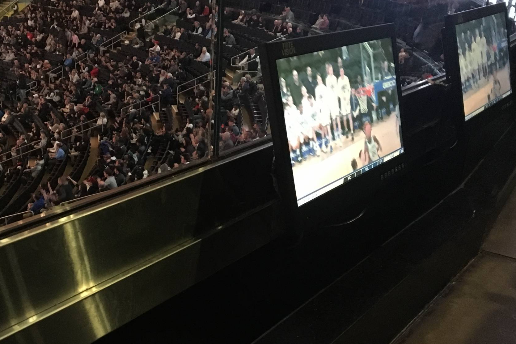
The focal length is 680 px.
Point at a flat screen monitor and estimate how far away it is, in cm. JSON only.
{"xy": [334, 108], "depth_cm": 126.1}
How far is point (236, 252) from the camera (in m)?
1.45
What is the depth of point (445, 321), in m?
1.80
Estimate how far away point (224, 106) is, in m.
1.37
